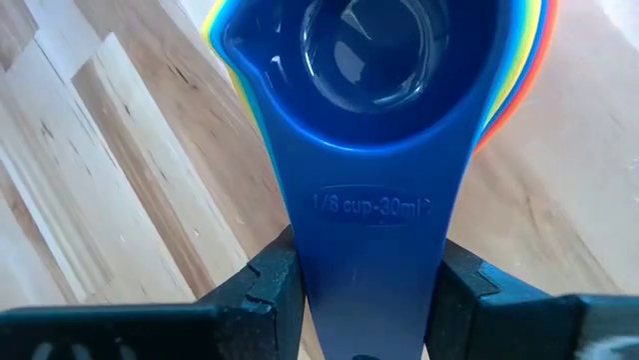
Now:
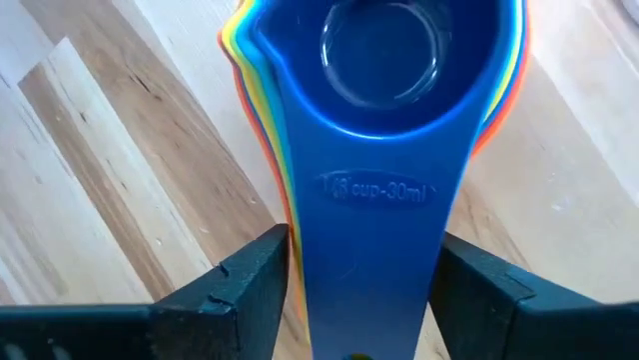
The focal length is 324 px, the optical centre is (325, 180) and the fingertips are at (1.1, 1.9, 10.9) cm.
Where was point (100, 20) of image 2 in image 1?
[142, 13]
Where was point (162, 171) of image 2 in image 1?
[199, 160]
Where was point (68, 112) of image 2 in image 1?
[114, 105]
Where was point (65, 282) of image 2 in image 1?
[111, 270]
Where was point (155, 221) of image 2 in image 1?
[192, 211]
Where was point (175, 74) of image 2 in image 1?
[210, 62]
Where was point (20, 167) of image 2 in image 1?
[73, 159]
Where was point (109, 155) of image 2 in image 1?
[150, 146]
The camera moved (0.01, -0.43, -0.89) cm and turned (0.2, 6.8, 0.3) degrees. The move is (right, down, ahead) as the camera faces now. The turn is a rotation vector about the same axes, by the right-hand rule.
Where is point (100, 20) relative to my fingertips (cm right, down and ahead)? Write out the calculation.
In image 1: (142, 13)
Lens distortion: small
With the camera's turn undone = (142, 13) rotated by (-0.2, -6.8, -0.3) degrees = (87, 2)
Parallax in y = 2 − 20 = -18 px
Pixels from centre = 2 − 180 = -178 px
Depth = (focal length × move down − pixels from centre × move ahead) / parallax = (324 × (-0.43) − (-178) × (-0.89)) / (-18) = (-139.32 − 158.42) / (-18) = -297.74 / (-18) = 16.5 cm
Right of the camera ≈ -11.6 cm
Down from the camera ≈ -8.3 cm
From the fingertips = (right, down, depth) − fingertips = (-11.6, -8.3, 16.5) − (1.1, 1.9, 10.9) = (-12.7, -10.2, 5.6) cm
Is that point where the fingertips would close? no
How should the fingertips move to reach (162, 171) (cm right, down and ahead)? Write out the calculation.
In image 1: (199, 160)
Lens distortion: small, but the parallax is too slight for a reliable depth
Estimated depth ≈ 17.1 cm
Right of the camera = (x − centre x) × depth / focal length = (162 − 325) × 17.1 / 324 = -8.6 cm
Down from the camera = (y − centre y) × depth / focal length = (171 − 180) × 17.1 / 324 = -0.5 cm
From the fingertips = (right, down, depth) − fingertips = (-8.6, -0.5, 17.1) − (1.1, 1.9, 10.9) = (-9.7, -2.4, 6.2) cm
Is that point where the fingertips would close? no
